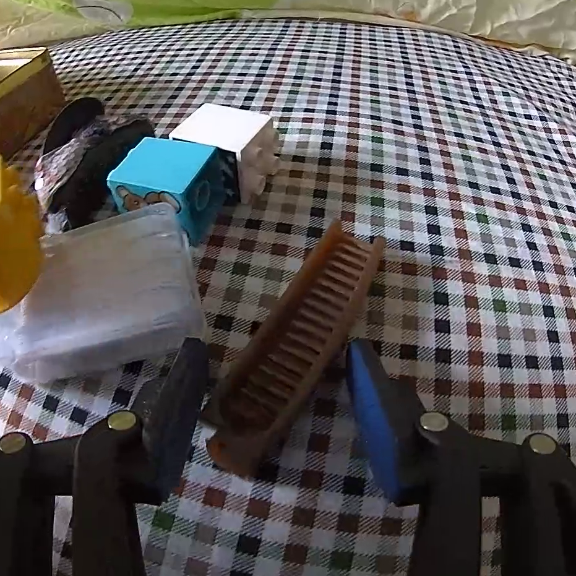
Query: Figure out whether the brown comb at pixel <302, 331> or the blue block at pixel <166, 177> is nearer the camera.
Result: The brown comb is closest.
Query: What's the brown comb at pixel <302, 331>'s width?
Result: Just about 1.0 inches.
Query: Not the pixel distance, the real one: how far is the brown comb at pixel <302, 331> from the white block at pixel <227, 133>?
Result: About 3.6 inches.
